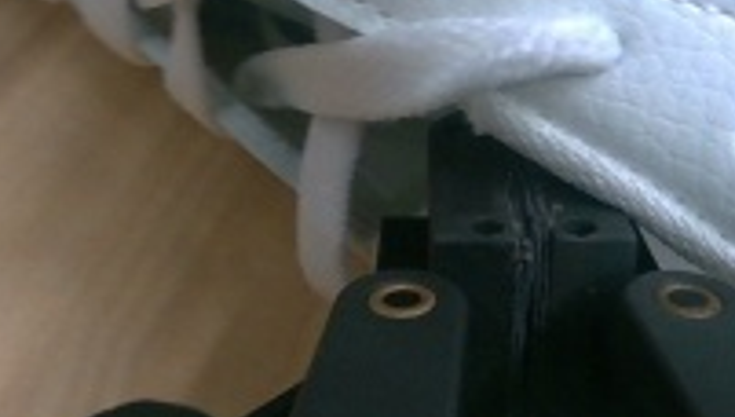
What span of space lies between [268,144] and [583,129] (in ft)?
0.162

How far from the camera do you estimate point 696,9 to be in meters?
0.091

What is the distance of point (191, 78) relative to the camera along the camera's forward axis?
11.8 centimetres

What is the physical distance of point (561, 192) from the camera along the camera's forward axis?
8.7 cm

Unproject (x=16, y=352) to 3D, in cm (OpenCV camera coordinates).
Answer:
(-5.4, 2.2, 12.7)

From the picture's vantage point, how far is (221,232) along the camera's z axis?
14.1 cm

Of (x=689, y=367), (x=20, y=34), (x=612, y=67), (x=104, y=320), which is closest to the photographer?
(x=689, y=367)

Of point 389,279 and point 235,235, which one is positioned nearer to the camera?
point 389,279

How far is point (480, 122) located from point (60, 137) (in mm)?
89

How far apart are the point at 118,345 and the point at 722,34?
100 millimetres

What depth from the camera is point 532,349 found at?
0.269ft

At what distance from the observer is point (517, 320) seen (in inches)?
3.20

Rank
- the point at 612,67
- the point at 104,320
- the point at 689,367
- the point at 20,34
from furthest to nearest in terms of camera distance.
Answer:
the point at 20,34 → the point at 104,320 → the point at 612,67 → the point at 689,367

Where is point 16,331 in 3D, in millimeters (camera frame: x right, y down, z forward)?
(-54, 19, 129)

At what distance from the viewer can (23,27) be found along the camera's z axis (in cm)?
15.4

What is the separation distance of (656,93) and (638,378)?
0.040 meters

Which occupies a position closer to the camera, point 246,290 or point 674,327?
point 674,327

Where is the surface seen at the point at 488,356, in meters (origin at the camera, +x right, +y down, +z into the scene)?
(0.012, 0.015, 0.081)

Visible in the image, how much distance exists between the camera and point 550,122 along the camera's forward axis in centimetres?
8.4

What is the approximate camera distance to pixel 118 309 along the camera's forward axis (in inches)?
5.23

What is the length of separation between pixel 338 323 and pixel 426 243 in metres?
0.021

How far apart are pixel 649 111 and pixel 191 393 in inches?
3.20
